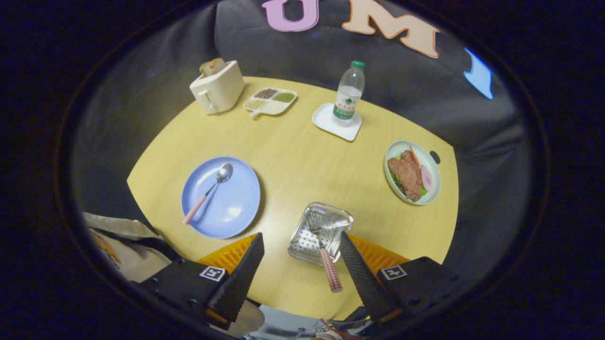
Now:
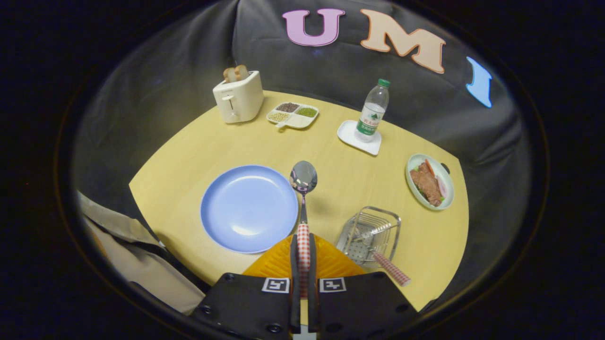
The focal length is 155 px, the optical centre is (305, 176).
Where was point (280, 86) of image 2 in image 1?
[263, 71]
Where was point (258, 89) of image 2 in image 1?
[237, 78]
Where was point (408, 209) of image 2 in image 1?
[381, 203]
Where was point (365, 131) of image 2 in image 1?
[340, 116]
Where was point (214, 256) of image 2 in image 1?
[195, 240]
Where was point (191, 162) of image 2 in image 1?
[175, 155]
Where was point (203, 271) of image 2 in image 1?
[187, 255]
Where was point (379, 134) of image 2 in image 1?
[359, 118]
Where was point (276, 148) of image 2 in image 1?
[248, 137]
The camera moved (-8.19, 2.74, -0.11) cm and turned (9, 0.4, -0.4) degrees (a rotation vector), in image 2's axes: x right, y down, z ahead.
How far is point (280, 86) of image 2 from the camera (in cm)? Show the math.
Match in image 1: (263, 71)
Lens distortion: too large to triangulate
Depth by eye ≈ 67.4 cm
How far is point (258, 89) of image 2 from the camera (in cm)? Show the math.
Match in image 1: (237, 78)
Lens distortion: too large to triangulate
Depth by eye ≈ 47.1 cm
